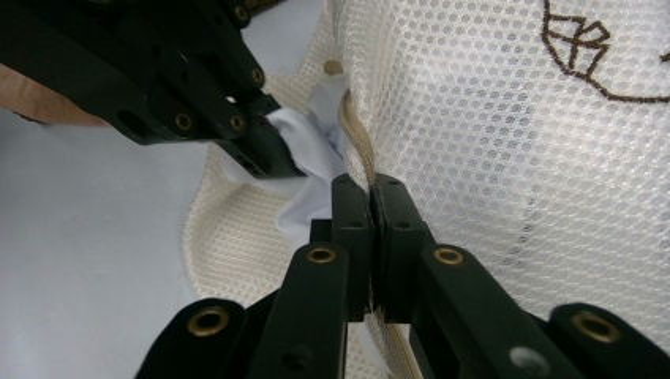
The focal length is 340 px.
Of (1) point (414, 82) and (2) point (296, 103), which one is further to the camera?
(2) point (296, 103)

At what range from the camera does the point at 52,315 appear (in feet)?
0.60

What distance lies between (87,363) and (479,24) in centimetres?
24.9

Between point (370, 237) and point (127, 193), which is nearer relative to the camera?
point (370, 237)

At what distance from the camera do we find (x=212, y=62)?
13.2 cm

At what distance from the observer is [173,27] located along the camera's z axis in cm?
12.0

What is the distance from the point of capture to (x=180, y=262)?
7.57 inches

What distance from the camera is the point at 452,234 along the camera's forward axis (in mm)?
149

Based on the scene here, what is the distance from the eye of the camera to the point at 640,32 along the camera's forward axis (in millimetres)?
132

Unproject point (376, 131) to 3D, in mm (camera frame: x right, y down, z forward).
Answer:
(19, -25, 152)

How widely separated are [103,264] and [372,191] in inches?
6.82

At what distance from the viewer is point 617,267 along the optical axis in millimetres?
137

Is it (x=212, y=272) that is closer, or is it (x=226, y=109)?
(x=226, y=109)

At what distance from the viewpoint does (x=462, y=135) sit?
0.15m

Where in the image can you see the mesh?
(504, 135)

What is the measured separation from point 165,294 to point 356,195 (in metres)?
0.14

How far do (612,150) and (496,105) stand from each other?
47mm

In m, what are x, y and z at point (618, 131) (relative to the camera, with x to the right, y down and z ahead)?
(0.112, -0.023, 0.135)
